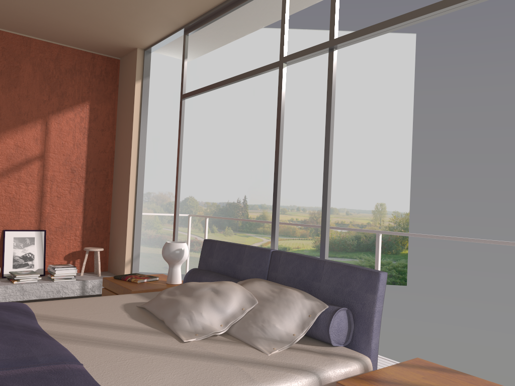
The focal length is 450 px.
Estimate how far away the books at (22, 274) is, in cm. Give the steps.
Opposite edges: (11, 275), (39, 274)
Physical span ≈ 31.6 cm
Span in pixels = sqrt((39 - 11)^2 + (275 - 274)^2) = 28 px
Depth = focal length * physical span / span in pixels = 450 * 31.6 / 28 = 507.9 cm
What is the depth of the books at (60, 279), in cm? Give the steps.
Opposite edges: (49, 278), (75, 278)
Physical span ≈ 31.5 cm
Span in pixels = 75 - 49 = 26 px
Depth = focal length * physical span / span in pixels = 450 * 31.5 / 26 = 545.2 cm
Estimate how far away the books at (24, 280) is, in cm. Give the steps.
Opposite edges: (6, 277), (41, 279)
Physical span ≈ 39.0 cm
Span in pixels = sqrt((41 - 6)^2 + (279 - 277)^2) = 35 px
Depth = focal length * physical span / span in pixels = 450 * 39.0 / 35 = 501.4 cm
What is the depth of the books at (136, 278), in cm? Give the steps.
Opposite edges: (113, 278), (158, 278)
Physical span ≈ 38.1 cm
Span in pixels = 158 - 113 = 45 px
Depth = focal length * physical span / span in pixels = 450 * 38.1 / 45 = 381.0 cm
